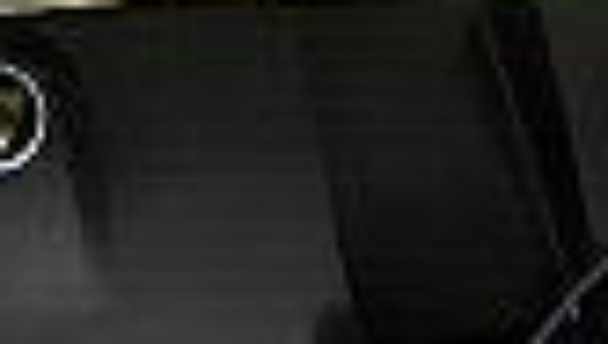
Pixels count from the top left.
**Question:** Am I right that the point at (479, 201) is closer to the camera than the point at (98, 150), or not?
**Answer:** No

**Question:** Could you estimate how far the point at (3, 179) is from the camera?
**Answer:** Around 324 mm

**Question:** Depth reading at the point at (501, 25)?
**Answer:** Around 500 mm

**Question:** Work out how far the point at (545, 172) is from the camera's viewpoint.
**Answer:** Around 483 mm

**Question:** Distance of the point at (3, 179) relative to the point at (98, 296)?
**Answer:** Around 75 mm

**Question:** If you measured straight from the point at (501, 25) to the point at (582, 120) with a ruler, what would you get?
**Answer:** Around 91 mm

